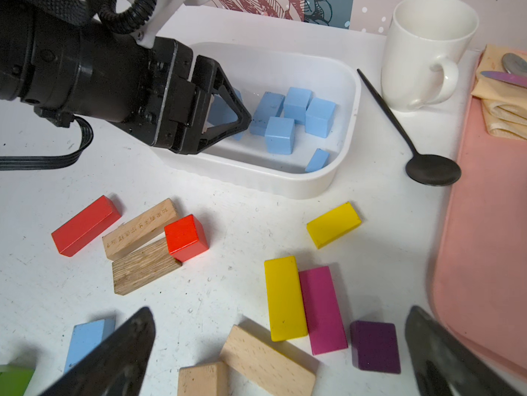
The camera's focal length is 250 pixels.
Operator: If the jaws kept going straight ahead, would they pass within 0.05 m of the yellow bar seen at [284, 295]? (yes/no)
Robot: no
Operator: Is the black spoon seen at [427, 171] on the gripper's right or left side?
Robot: right
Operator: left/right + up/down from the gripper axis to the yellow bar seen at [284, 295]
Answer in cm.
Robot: 0.2 cm right, 8.7 cm down
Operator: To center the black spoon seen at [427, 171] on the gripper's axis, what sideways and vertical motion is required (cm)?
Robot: 15.3 cm right, 2.6 cm down
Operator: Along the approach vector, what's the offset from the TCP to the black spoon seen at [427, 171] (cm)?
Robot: 17.6 cm
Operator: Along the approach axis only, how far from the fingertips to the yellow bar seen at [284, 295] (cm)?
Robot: 8.2 cm
